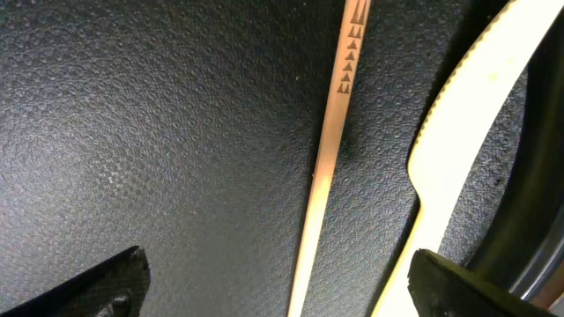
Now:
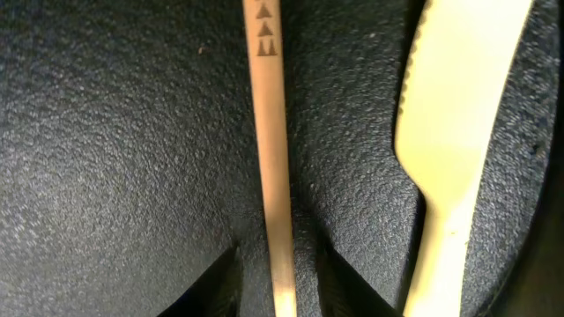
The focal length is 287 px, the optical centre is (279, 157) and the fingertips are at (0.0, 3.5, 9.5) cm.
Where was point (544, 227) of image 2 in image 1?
[496, 236]
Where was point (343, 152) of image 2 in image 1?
[372, 161]
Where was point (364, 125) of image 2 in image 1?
[391, 146]
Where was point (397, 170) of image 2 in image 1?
[406, 179]
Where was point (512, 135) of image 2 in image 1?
[485, 170]
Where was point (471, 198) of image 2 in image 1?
[449, 206]
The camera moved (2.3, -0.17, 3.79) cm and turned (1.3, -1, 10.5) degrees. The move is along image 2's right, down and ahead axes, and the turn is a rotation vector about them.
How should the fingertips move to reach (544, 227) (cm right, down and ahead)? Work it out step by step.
In image 1: (496, 236)
Lens distortion: small
Corrected for the turn = (496, 236) rotated by (-1.3, 1, -10.5) degrees = (517, 202)
Parallax in x = 517 − 544 = -27 px
Pixels from centre = 517 − 279 = 238 px
Depth = (focal length × move right − pixels from centre × move ahead) / parallax = (287 × 2.3 − 238 × 3.79) / (-27) = (660.1 − 902.02) / (-27) = -241.92 / (-27) = 9.0 cm
Right of the camera = (x − centre x) × depth / focal length = (544 − 279) × 9.0 / 287 = 8.3 cm
Down from the camera = (y − centre y) × depth / focal length = (227 − 157) × 9.0 / 287 = 2.2 cm
Offset = (right, down, depth) − fingertips = (8.3, 2.2, 9.0) − (0.0, 3.5, 9.5) = (8.3, -1.3, -0.5) cm
If I closed now, would that point be between the fingertips? no
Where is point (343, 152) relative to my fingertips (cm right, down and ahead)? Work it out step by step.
In image 1: (372, 161)
Lens distortion: small
Corrected for the turn = (372, 161) rotated by (-1.3, 1, -10.5) degrees = (377, 150)
Parallax in x = 377 − 343 = 34 px
Pixels from centre = 377 − 279 = 98 px
Depth = (focal length × move right − pixels from centre × move ahead) / parallax = (287 × 2.3 − 98 × 3.79) / 34 = (660.1 − 371.42) / 34 = 288.68 / 34 = 8.5 cm
Right of the camera = (x − centre x) × depth / focal length = (343 − 279) × 8.5 / 287 = 1.9 cm
Down from the camera = (y − centre y) × depth / focal length = (152 − 157) × 8.5 / 287 = -0.1 cm
Offset = (right, down, depth) − fingertips = (1.9, -0.1, 8.5) − (0.0, 3.5, 9.5) = (1.9, -3.6, -1.0) cm
If I closed now, would that point be between the fingertips? no
